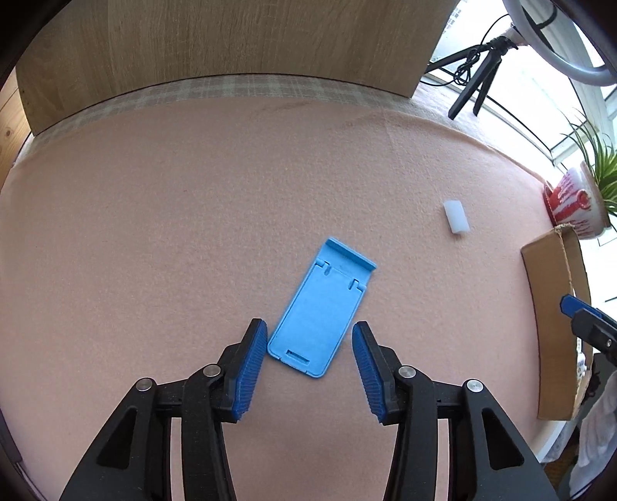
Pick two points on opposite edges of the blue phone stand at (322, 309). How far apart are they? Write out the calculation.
Actual span ≈ 7.8 cm
Opposite edges: (290, 366), (356, 252)
Apparent span = √((356 - 290)² + (366 - 252)²) = 132 px
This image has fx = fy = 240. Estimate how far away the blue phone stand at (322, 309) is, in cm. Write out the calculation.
Depth = focal length · actual span / apparent span = 240 · 7.8 / 132 = 14.2 cm
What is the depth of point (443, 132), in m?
0.232
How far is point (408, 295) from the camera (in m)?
0.152
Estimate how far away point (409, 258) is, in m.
0.161
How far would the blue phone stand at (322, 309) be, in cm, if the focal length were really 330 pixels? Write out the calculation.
Depth = focal length · actual span / apparent span = 330 · 7.8 / 132 = 19.5 cm
